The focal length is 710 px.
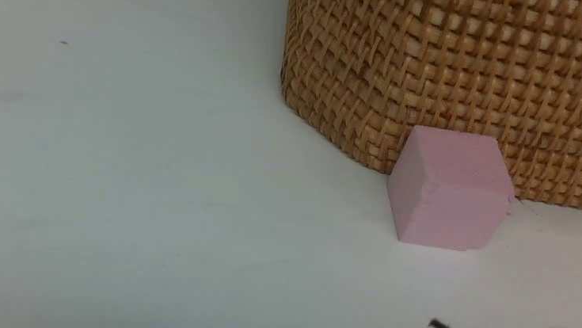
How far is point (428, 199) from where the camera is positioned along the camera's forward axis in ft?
0.96

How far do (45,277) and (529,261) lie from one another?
201 mm

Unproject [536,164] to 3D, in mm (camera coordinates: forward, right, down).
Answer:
(331, 108, 1)

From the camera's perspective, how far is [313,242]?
29.3 cm

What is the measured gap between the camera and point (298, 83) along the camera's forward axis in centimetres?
35.1

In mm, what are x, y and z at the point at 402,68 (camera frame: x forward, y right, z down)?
(302, 45, -39)

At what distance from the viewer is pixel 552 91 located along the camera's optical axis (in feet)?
1.01

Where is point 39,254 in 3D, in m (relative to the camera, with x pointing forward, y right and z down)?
(0.250, -0.091, 0.033)

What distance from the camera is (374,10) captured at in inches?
11.87

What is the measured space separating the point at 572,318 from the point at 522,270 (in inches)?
1.06

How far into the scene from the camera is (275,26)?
1.382 feet

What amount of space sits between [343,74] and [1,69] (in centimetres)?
15.8

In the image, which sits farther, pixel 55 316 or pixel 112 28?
pixel 112 28

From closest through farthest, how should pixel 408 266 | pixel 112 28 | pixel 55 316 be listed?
pixel 55 316 < pixel 408 266 < pixel 112 28

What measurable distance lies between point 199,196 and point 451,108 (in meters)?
0.11

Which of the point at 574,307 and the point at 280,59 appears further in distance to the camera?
the point at 280,59

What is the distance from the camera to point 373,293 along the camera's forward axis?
0.917ft

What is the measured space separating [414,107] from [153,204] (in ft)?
0.39

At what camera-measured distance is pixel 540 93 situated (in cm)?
30.7

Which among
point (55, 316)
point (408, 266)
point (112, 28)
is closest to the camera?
point (55, 316)

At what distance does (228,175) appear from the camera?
0.31 m

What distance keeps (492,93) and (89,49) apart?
0.19 meters
